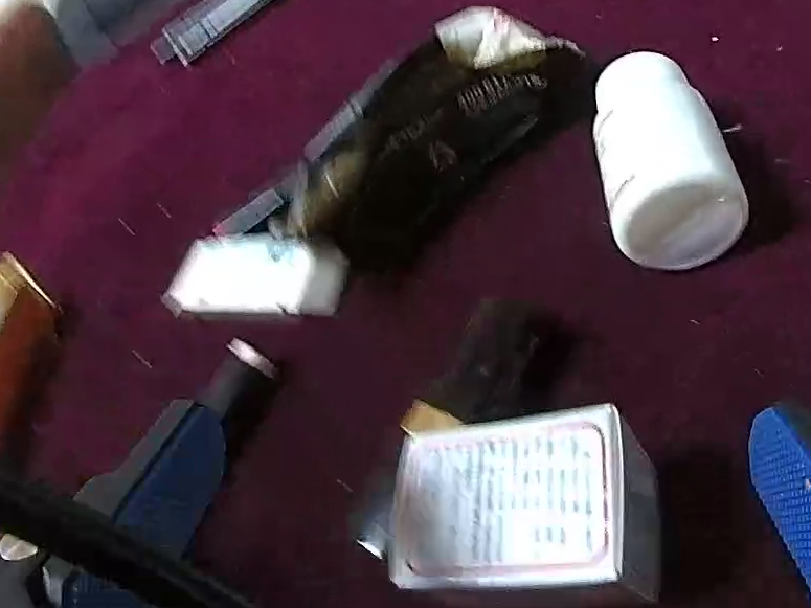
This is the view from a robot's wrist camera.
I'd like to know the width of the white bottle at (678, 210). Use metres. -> The breadth of the white bottle at (678, 210) is about 0.03 metres.
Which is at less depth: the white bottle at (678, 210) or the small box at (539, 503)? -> Between the white bottle at (678, 210) and the small box at (539, 503), the one that comes first in depth is the small box.
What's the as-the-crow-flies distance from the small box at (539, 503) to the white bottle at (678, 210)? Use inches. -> The vector from the small box at (539, 503) to the white bottle at (678, 210) has a length of 3 inches.
